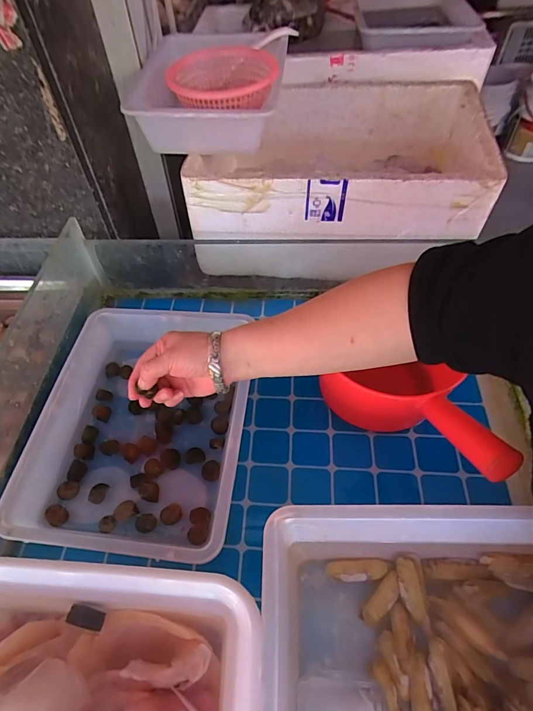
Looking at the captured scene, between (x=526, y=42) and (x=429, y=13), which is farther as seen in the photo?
(x=526, y=42)

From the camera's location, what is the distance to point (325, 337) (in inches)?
15.00

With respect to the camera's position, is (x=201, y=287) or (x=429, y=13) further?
(x=429, y=13)

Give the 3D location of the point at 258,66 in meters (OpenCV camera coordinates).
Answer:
(-0.020, -0.460, 0.716)

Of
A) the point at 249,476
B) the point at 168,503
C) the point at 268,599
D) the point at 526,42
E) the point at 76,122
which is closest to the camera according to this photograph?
the point at 268,599

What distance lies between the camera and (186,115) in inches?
22.94

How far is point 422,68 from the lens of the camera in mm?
766

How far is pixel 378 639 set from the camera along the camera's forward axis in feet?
1.12

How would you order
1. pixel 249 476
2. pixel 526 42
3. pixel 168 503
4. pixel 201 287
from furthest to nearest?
pixel 526 42, pixel 201 287, pixel 249 476, pixel 168 503

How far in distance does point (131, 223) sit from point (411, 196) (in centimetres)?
48.3

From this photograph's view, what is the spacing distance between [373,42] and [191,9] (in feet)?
2.30

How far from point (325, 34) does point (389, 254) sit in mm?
677

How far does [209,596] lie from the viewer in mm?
267

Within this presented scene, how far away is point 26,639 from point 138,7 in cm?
117.1

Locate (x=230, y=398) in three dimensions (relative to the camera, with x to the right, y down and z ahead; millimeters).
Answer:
(-52, 68, 526)

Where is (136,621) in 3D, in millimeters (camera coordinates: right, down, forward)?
(-105, 216, 275)

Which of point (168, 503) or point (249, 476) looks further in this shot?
point (249, 476)

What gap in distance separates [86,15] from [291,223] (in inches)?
15.77

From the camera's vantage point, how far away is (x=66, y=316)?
57.2 cm

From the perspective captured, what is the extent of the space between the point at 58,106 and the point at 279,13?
649 millimetres

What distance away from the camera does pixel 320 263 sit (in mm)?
653

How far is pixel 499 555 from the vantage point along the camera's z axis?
0.37 m

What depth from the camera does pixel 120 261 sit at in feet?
2.16
